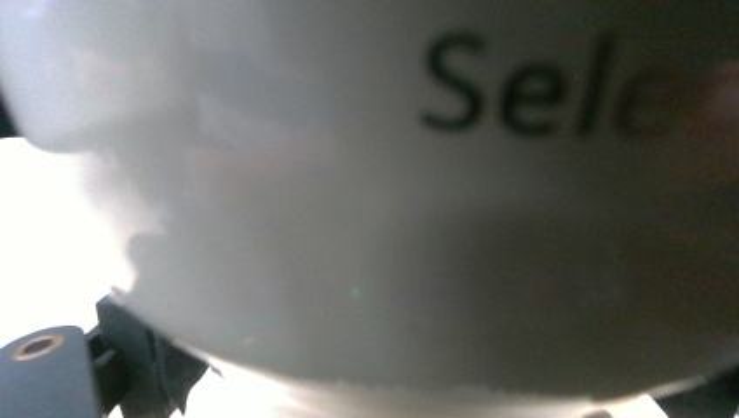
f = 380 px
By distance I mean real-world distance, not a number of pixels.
Q: distance between the spot at (27, 202) and the spot at (44, 211)?
=> Roughly 0.035 metres
How much distance separates the camera from the spot at (27, 202)?
=> Roughly 0.366 metres
What distance separates the spot at (145, 350) from the camera?
=> Roughly 0.076 metres
How far from the camera would you say the spot at (44, 211) is?
=> Roughly 0.350 metres
